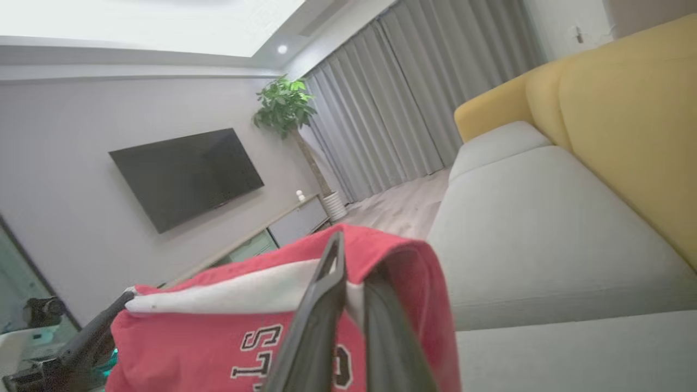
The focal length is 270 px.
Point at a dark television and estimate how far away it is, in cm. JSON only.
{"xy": [185, 173], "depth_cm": 242.2}
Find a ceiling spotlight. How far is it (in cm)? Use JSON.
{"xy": [281, 49], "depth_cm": 362.6}
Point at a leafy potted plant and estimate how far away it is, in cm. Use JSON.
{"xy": [283, 106], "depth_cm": 335.7}
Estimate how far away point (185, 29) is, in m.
2.42
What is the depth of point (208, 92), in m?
2.92
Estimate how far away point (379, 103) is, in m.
3.66
